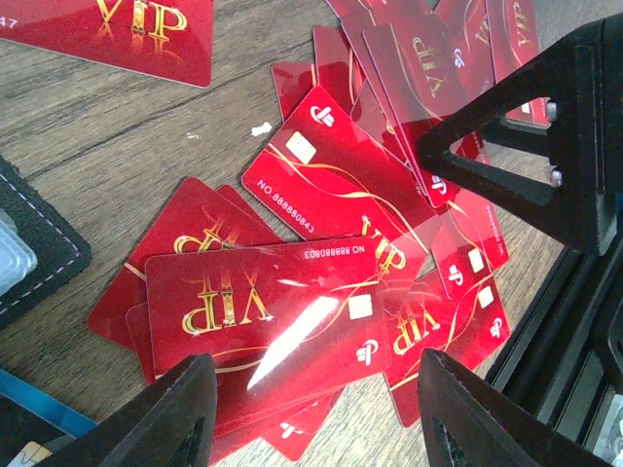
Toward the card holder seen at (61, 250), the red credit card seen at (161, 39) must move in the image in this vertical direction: down.
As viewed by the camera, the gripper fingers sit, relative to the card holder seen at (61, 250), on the right.
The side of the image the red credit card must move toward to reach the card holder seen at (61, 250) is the left.
